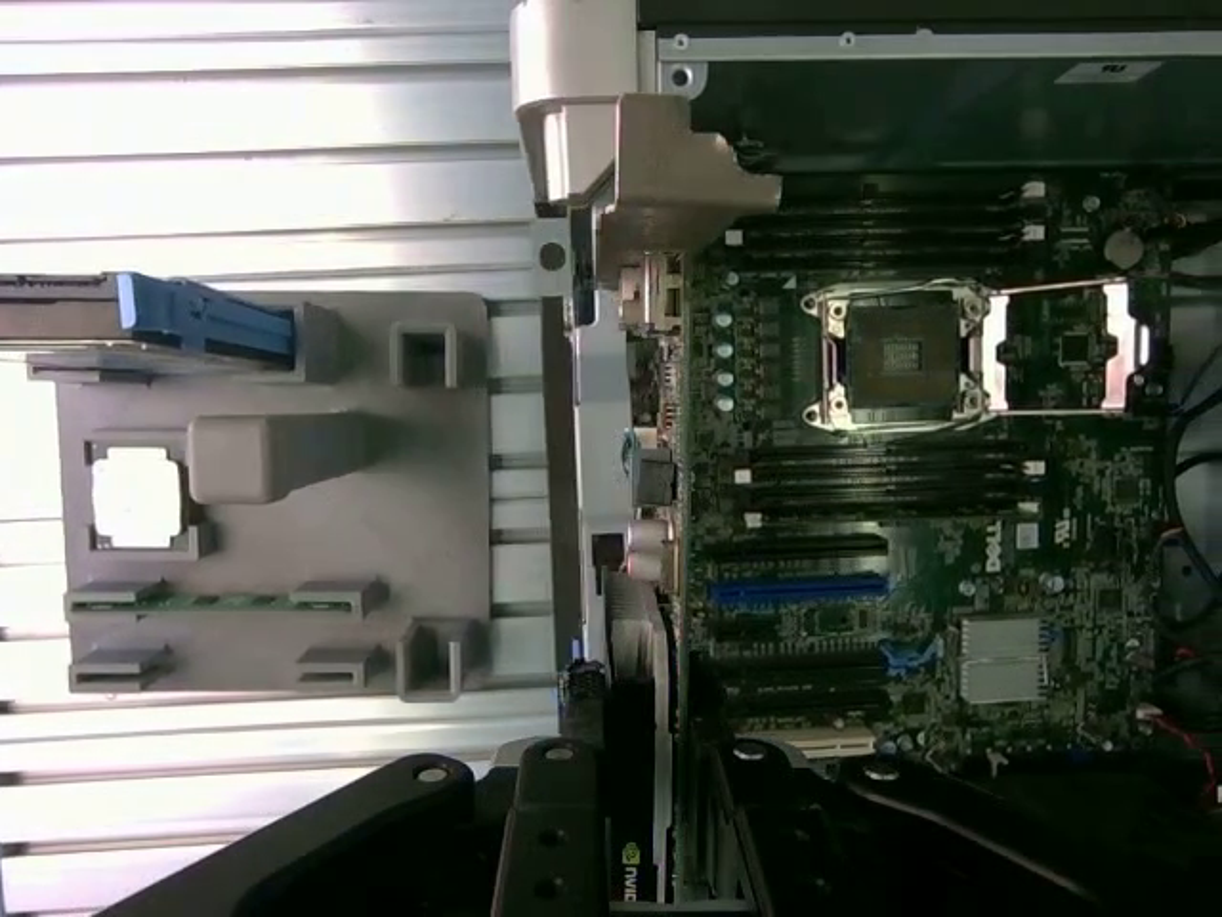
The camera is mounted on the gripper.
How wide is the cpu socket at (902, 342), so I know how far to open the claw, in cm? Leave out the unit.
7.9
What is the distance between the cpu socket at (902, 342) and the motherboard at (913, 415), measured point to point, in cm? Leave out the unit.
3.7
